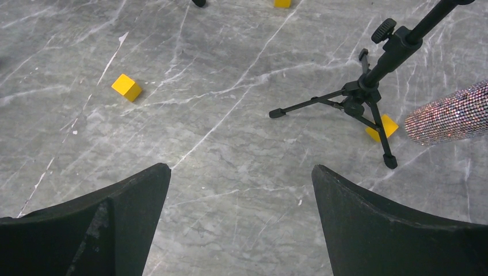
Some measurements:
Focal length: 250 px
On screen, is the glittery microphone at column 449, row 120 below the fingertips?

No.

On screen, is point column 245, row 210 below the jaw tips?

Yes.

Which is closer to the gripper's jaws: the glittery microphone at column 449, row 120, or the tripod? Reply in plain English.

Looks like the glittery microphone.

